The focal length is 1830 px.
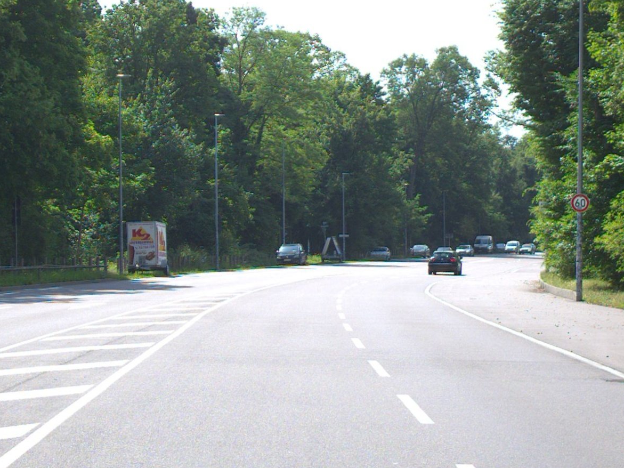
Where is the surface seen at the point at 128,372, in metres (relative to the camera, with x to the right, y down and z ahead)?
(-2.12, 1.59, 21.01)

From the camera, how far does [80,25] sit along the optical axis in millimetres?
75595

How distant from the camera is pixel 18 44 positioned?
244ft

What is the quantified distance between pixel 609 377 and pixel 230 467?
34.8ft

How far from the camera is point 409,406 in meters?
17.4

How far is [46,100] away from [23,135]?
2.76 metres

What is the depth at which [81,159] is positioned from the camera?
242ft

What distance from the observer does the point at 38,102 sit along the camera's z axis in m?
68.6

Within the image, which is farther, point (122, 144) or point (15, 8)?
point (122, 144)

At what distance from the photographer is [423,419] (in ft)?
53.4

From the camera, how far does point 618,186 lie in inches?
2485

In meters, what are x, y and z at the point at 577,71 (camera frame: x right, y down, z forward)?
(11.23, -6.84, 77.56)

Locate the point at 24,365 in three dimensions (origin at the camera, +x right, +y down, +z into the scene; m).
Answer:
(-3.39, 1.55, 21.49)

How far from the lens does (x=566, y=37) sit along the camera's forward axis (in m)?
80.0

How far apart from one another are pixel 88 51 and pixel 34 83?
6.71 meters

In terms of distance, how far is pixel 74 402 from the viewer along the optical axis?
1702cm

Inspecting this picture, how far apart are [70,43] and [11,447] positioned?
61.0 metres

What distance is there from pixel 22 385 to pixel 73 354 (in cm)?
521

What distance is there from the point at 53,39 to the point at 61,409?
61.2m
